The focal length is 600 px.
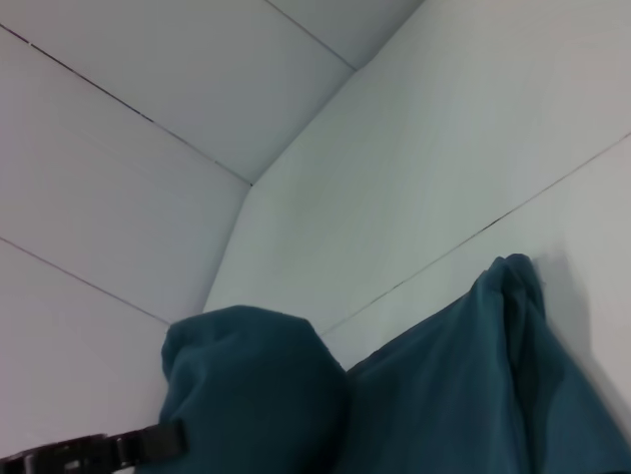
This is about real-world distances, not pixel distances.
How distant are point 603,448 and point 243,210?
1052 mm

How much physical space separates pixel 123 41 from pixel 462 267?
0.85 meters

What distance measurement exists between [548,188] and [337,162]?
486mm

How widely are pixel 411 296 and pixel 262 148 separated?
0.79 m

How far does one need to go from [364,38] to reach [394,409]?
2.384 feet

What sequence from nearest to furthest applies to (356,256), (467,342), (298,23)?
1. (467,342)
2. (356,256)
3. (298,23)

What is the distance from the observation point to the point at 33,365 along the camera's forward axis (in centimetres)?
92.2

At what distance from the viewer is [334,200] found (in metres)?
0.81

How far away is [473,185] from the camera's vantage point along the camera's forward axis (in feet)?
1.71

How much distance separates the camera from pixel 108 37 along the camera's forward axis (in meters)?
1.09

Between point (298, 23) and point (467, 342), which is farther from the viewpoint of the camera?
point (298, 23)

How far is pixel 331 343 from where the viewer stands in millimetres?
593

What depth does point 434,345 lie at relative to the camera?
43.7 centimetres

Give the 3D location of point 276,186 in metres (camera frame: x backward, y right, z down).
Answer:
(-1.145, -0.073, -0.095)

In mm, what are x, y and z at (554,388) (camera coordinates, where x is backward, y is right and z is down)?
(-325, 127, 81)

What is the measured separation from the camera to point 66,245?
40.66 inches

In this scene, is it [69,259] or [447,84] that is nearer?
[447,84]

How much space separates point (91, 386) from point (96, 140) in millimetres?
459

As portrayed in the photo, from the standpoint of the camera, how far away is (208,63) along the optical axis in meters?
1.10

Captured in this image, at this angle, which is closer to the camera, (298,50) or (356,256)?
(356,256)

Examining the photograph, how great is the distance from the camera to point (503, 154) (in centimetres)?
50.5

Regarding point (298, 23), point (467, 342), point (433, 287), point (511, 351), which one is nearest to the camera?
point (511, 351)

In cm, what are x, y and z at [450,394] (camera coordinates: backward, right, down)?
(-39.8, 8.8, 10.3)
